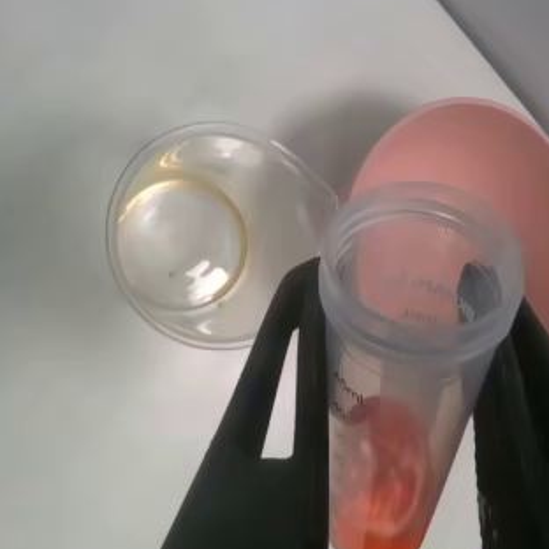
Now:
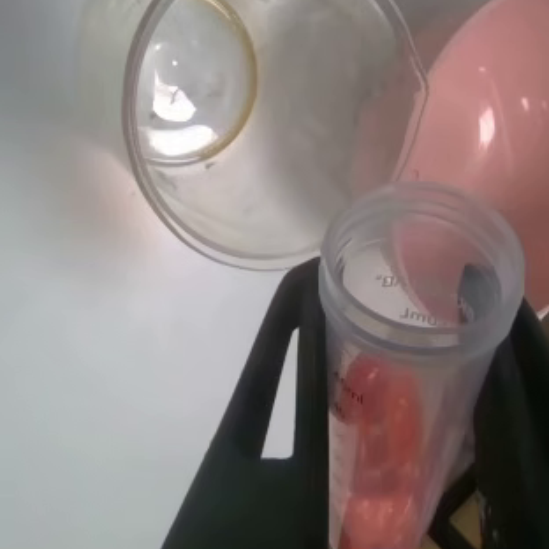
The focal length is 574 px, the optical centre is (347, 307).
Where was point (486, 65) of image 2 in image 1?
[429, 180]
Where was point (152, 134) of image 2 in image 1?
[172, 289]
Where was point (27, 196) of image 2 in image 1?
[86, 351]
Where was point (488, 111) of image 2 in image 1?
hidden
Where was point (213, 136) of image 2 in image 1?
[222, 282]
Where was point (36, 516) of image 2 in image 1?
out of view
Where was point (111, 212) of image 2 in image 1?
[150, 353]
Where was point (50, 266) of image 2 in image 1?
[108, 403]
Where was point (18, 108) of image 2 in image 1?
[74, 288]
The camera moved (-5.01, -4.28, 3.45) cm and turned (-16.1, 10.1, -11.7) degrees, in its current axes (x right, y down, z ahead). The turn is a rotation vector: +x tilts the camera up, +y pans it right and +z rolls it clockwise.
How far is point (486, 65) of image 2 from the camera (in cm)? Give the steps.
Match in image 1: (429, 180)
Lens distortion: small
With the camera's turn undone = (429, 180) rotated by (16.1, -10.1, 11.7) degrees = (374, 10)
Shift in x = 374 - 486 = -112 px
Pixels from centre = 374 - 347 = 27 px
Depth = (focal length * move right - pixels from centre * move ahead) / shift = (574 * (-5.01) - 27 * 3.45) / (-112) = (-2875.74 - 93.15) / (-112) = -2968.89 / (-112) = 26.5 cm
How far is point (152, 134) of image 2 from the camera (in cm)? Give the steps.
Match in image 1: (172, 289)
Lens distortion: small
With the camera's turn undone = (172, 289) rotated by (16.1, -10.1, 11.7) degrees = (65, 62)
Shift in x = 65 - 152 = -87 px
Pixels from centre = 65 - 347 = -282 px
Depth = (focal length * move right - pixels from centre * move ahead) / shift = (574 * (-5.01) - (-282) * 3.45) / (-87) = (-2875.74 - (-972.9)) / (-87) = -1902.84 / (-87) = 21.9 cm
